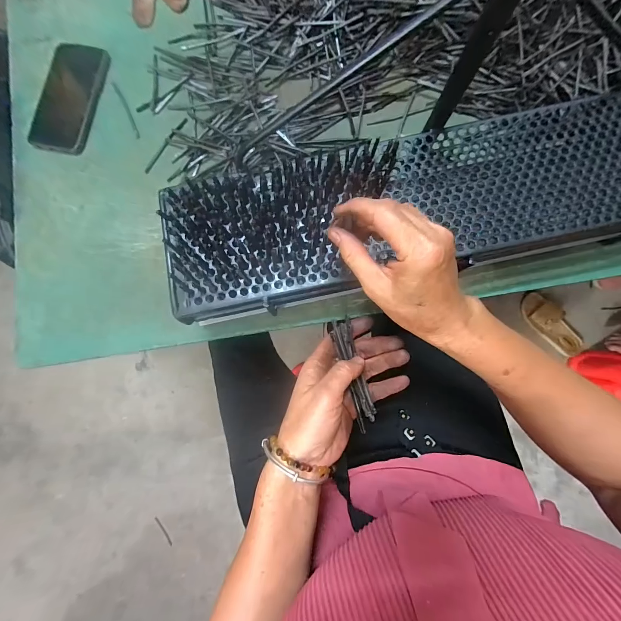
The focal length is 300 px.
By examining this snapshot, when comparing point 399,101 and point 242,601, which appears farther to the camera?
point 399,101

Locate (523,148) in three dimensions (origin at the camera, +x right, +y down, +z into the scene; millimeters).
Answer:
(225, -171, 314)

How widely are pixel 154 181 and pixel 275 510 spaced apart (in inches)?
16.72

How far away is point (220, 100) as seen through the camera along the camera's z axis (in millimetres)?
427

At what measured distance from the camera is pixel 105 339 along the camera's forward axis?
379 mm

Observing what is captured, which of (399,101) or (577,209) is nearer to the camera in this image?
(577,209)

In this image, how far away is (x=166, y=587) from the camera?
3.184ft

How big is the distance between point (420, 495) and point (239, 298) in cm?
24.6

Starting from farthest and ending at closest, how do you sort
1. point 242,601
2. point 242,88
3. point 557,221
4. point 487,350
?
point 242,88, point 557,221, point 242,601, point 487,350

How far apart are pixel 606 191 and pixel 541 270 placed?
0.103m

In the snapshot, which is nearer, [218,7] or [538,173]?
[538,173]

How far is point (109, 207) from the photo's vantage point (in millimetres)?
412

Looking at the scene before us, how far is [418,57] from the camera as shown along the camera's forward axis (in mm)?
418

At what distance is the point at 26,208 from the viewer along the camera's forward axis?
1.341 feet

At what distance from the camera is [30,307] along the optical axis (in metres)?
0.389

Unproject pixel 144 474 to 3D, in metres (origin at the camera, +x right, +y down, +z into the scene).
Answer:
(-0.519, 0.511, 0.929)

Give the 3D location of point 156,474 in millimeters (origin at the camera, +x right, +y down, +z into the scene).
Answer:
(-481, 515, 933)

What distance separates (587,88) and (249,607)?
0.682 metres

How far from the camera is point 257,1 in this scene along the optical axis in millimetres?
443

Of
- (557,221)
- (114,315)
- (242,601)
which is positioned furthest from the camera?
(114,315)

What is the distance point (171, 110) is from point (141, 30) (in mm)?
144

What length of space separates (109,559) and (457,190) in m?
1.380

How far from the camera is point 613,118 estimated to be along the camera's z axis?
1.034 ft
